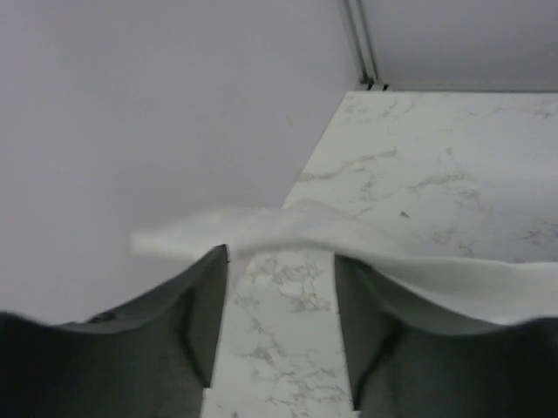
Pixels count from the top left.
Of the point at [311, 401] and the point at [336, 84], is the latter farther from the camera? Yes
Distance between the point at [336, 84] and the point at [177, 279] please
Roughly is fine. 54 cm
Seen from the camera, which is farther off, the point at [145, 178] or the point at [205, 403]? The point at [145, 178]
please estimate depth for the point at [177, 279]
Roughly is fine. 10 cm
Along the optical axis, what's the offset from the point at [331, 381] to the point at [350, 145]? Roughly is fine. 17 cm
